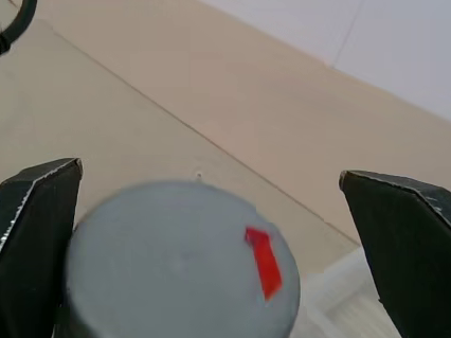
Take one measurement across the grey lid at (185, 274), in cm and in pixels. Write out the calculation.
Physical size ≈ 4.4 cm
Edge pixels: (67, 249), (299, 299)
Size in pixels = √((299 − 67)² + (299 − 249)²) = 237 px
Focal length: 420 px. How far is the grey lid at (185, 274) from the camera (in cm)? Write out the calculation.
Depth = focal length × physical size ÷ size in pixels = 420 × 4.4 ÷ 237 = 7.8 cm
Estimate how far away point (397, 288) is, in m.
0.08
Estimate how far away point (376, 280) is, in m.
0.09
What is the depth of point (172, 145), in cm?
38.2
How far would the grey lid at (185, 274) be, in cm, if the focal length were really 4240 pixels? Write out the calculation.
Depth = focal length × physical size ÷ size in pixels = 4240 × 4.4 ÷ 237 = 78.7 cm
